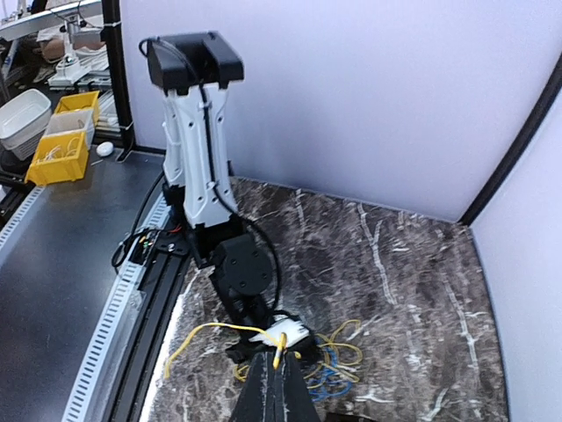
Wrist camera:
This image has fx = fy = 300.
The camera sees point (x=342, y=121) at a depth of 0.650 m.
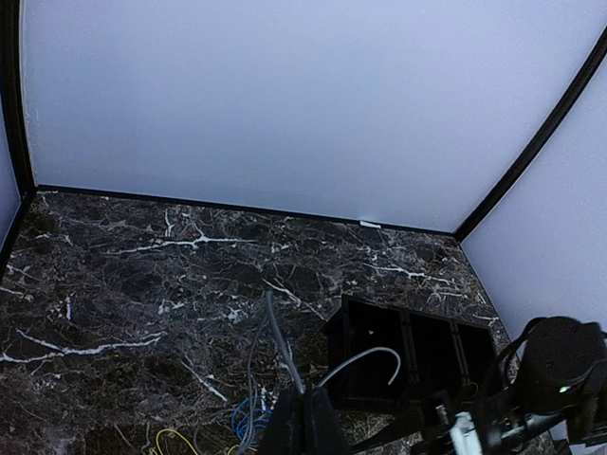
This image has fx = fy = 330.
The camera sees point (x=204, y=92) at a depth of 0.500 m.
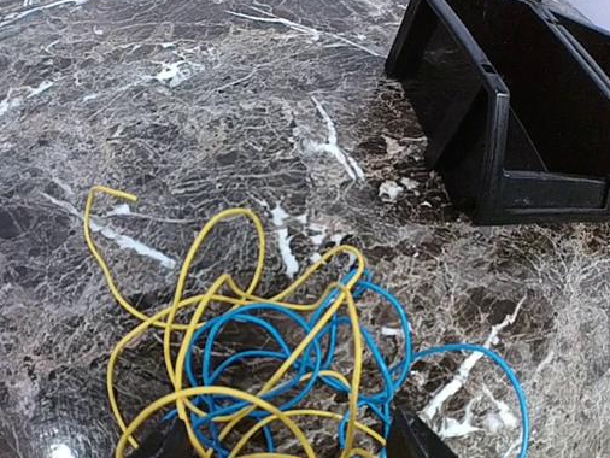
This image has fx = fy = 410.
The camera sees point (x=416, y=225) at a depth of 0.219 m.
